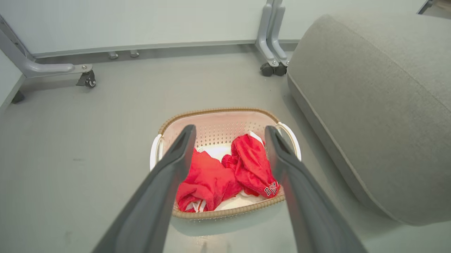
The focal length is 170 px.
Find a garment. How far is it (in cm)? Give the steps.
Pixel: (248, 162)
Opposite edges: (236, 138), (258, 194)
Span in pixels = √((258 - 236)² + (194 - 138)²) = 60 px
Actual span ≈ 15.2 cm
Distance = focal length × actual span / span in pixels = 170 × 15.2 / 60 = 43.1 cm
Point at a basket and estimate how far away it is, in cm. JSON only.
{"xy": [223, 123], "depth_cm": 47.0}
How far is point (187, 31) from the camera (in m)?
0.73
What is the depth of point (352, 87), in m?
0.39
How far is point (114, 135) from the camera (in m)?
0.53
